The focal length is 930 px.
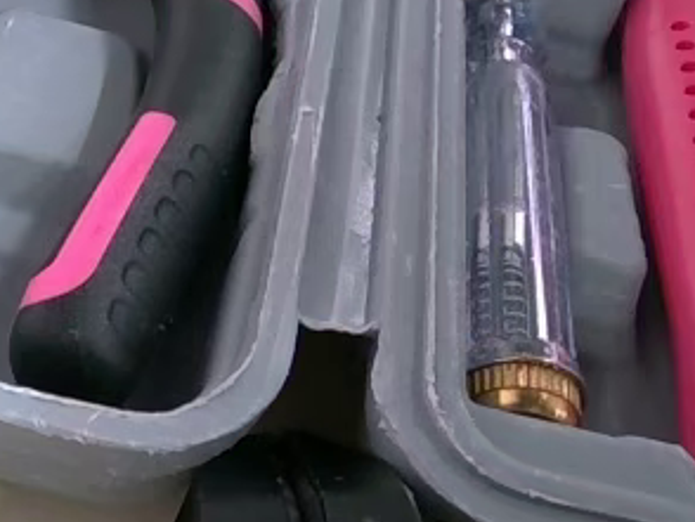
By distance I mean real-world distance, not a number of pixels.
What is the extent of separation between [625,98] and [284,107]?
0.190ft

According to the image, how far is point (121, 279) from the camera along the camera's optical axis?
0.256 feet

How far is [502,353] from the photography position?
93 mm

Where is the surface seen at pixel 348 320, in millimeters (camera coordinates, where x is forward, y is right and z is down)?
(84, 0, 5)

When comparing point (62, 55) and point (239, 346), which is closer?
point (239, 346)

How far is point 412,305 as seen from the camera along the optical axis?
8.9 cm

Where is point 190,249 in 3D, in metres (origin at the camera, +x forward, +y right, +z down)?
(0.087, -0.015, -0.001)

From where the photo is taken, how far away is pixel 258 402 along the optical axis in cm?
7.6

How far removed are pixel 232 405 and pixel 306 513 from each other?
11 millimetres

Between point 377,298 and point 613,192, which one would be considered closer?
point 377,298

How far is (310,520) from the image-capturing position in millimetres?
74

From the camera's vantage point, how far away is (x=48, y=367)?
2.95 inches

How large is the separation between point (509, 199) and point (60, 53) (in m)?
0.06

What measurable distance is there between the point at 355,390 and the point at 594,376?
34 mm

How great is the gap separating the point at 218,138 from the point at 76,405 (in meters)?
0.04

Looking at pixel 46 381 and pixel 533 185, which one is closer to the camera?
pixel 46 381

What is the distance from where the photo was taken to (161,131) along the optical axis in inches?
3.56

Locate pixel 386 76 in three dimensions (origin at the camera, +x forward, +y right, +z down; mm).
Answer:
(108, 4, -20)

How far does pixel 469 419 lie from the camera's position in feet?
0.27

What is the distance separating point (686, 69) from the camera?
13.0 centimetres
